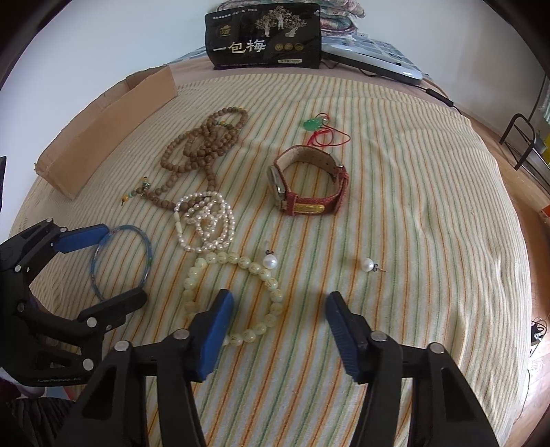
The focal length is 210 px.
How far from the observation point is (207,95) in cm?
25.7

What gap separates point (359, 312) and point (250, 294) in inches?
2.60

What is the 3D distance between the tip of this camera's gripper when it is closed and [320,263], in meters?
0.034

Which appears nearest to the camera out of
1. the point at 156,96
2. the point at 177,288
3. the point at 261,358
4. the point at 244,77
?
the point at 261,358

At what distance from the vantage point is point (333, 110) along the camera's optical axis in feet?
0.685

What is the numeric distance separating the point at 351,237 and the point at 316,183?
5.2 centimetres

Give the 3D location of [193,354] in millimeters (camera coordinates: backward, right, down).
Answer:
(-67, -31, 43)

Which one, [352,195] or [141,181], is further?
[141,181]

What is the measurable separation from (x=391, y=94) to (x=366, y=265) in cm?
30.0

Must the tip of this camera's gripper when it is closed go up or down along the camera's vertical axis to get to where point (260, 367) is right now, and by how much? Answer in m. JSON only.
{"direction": "down", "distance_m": 0.035}

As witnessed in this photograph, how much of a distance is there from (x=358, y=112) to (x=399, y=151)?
7.6cm

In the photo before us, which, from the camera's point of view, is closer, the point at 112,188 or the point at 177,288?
the point at 177,288

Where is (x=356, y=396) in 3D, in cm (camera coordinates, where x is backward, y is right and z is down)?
(-8.9, 4.6, 9.0)

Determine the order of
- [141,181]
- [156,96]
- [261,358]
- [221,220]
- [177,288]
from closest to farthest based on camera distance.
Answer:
1. [261,358]
2. [177,288]
3. [221,220]
4. [141,181]
5. [156,96]

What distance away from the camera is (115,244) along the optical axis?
0.472 feet

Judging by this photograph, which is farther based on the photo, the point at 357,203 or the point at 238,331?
the point at 357,203

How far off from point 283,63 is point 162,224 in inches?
15.15

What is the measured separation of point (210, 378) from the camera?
0.099m

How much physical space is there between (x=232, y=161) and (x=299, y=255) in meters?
0.104

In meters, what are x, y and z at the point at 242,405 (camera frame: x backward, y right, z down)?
(-0.091, -0.019, 0.094)

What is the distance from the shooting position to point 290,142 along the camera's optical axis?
0.182 m

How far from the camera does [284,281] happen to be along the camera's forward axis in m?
0.126

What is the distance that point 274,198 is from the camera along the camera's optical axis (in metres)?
0.142

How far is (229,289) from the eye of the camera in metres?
0.125

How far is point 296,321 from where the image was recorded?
114mm

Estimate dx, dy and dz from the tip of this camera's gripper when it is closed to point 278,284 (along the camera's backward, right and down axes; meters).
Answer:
(0.004, 0.000, -0.009)

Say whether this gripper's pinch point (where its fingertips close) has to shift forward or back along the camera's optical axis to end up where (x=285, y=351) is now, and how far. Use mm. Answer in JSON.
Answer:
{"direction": "back", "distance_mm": 24}
